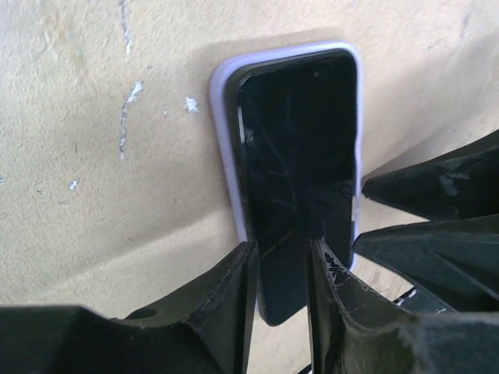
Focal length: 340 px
Along the line the hand is pointing, how far ahead of the fingertips does the phone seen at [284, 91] lie?
=> 4.7 cm
How far laterally do the gripper fingers have to travel to be aligned with the phone?
=> 0.1 cm right
